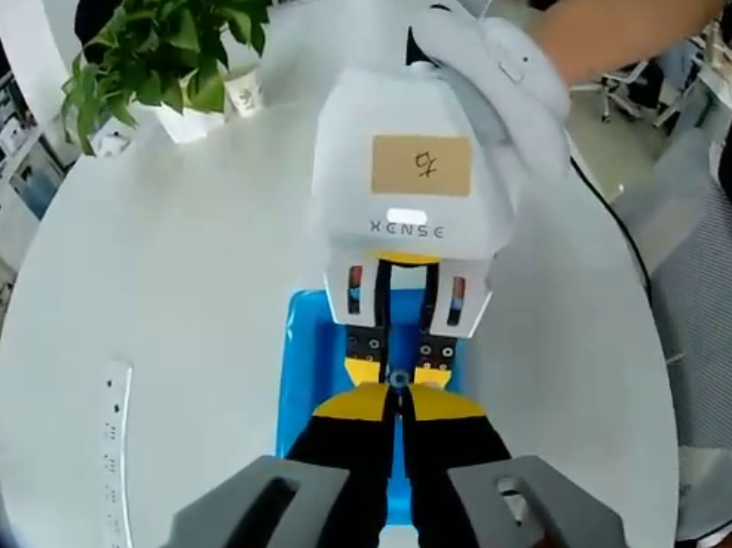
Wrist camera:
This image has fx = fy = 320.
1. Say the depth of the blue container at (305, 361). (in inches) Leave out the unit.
9.6
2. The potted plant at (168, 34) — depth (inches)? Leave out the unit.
9.5
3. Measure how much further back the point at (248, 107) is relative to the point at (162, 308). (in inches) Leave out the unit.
6.0
